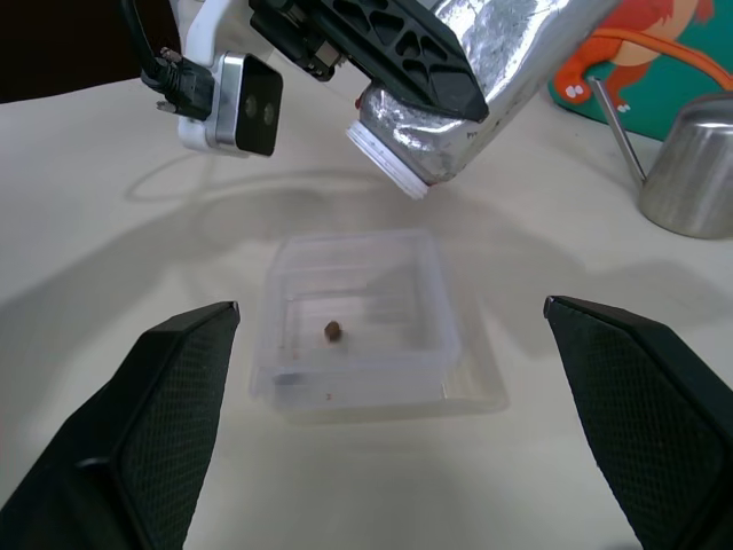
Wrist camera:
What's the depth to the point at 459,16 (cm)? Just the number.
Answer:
17.3
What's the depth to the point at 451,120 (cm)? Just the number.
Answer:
18.2
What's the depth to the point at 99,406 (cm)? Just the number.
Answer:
6.2
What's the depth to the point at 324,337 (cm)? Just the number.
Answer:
28.9
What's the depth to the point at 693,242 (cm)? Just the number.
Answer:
34.7
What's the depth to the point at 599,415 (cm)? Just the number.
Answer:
8.2
